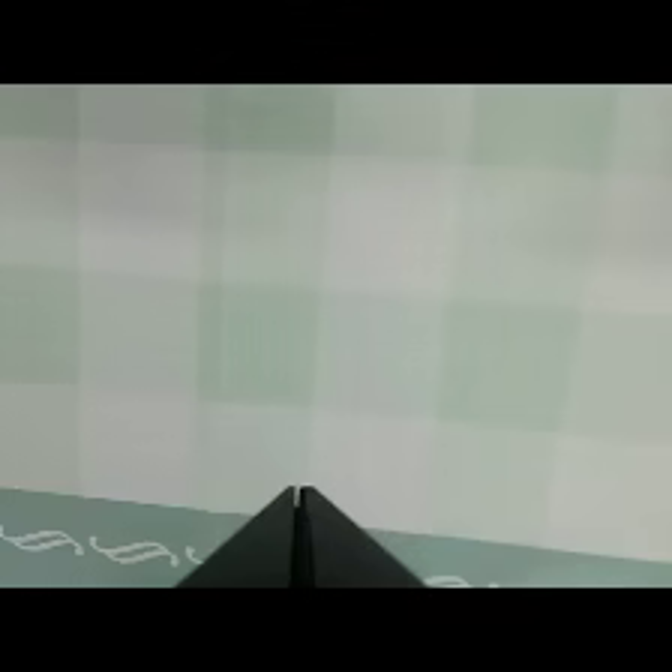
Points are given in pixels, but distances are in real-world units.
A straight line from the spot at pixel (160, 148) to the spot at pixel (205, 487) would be 11.6cm long.
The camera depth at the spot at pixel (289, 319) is 22.8cm.
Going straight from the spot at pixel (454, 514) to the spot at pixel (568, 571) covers 4.4cm.
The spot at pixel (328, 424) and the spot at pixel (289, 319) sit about 3.9cm from each other.
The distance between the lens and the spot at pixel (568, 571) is 23.9cm.
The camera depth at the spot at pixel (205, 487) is 24.6cm.
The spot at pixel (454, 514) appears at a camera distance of 23.9cm.
